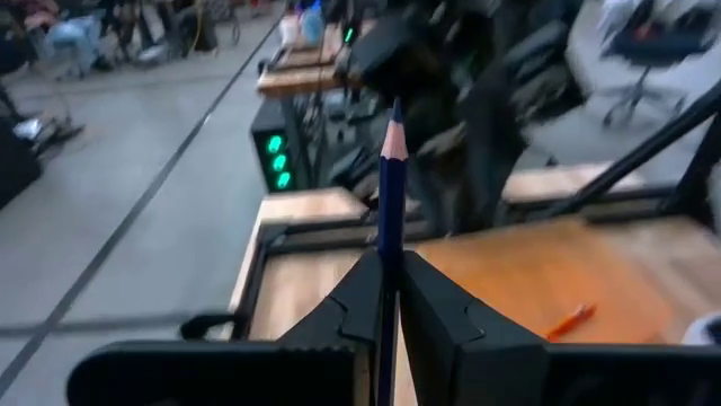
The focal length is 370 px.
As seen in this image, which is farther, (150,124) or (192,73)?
(192,73)

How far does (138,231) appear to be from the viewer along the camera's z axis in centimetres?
225.7

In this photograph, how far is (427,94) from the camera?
11.10 inches

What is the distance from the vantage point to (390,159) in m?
0.095

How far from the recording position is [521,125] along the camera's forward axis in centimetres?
28.2

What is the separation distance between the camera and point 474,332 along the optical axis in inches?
2.43

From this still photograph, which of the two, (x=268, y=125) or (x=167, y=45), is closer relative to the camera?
(x=268, y=125)

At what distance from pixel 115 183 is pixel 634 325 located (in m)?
3.261

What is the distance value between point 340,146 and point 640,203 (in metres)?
2.044

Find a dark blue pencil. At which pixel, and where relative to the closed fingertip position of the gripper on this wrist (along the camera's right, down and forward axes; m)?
(391,192), offset (-0.003, -0.023, -0.012)

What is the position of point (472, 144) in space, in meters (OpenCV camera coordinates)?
(0.090, -0.050, 0.299)

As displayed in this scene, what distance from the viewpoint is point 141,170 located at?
292.4cm

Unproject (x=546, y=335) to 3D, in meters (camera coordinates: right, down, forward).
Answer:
(0.236, 0.166, 0.466)

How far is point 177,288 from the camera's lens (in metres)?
1.825

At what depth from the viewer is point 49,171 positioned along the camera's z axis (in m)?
3.052

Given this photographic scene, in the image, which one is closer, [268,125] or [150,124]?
[268,125]

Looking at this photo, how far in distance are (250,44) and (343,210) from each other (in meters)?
5.851

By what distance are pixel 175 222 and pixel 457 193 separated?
2.339m
